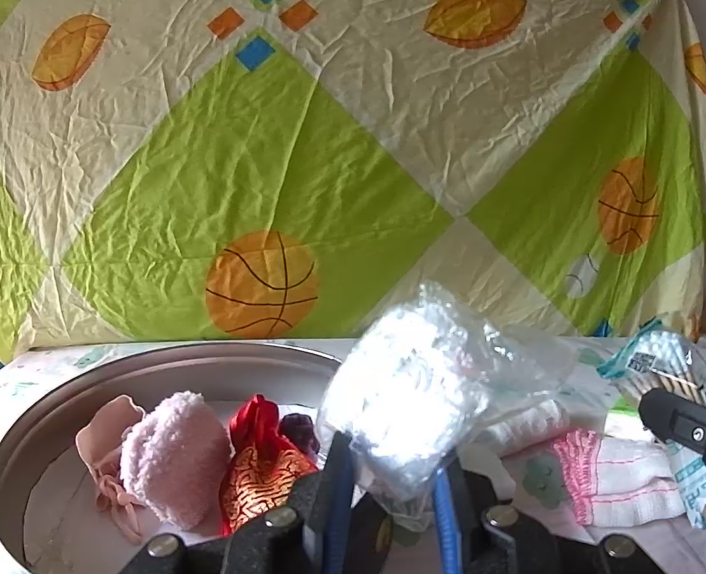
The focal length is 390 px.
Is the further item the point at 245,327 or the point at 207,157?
the point at 245,327

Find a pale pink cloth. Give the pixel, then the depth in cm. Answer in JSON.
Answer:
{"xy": [104, 451], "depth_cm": 21.9}

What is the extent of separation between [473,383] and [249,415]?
6.47 inches

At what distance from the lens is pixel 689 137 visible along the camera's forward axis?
0.445 metres

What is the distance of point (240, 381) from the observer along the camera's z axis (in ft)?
1.121

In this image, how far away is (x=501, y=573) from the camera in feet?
0.179

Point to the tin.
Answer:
[15, 451]

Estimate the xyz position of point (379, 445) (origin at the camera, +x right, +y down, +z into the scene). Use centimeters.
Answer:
(0.7, 4.7, 10.9)

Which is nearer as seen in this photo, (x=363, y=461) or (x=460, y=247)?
(x=363, y=461)

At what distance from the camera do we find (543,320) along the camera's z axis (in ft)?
1.751

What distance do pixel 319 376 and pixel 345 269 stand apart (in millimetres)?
201

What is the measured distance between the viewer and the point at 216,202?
44.5 cm

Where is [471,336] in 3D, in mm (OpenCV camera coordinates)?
(36, 15, 115)

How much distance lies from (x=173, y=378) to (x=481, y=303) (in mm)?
409

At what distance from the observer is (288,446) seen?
8.41 inches

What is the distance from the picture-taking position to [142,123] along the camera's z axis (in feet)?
1.353

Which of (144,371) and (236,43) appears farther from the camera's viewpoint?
(236,43)

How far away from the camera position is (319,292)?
49.7 centimetres

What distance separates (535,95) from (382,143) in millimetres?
228

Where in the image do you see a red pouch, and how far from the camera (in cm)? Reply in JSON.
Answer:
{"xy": [257, 470], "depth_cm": 19.6}
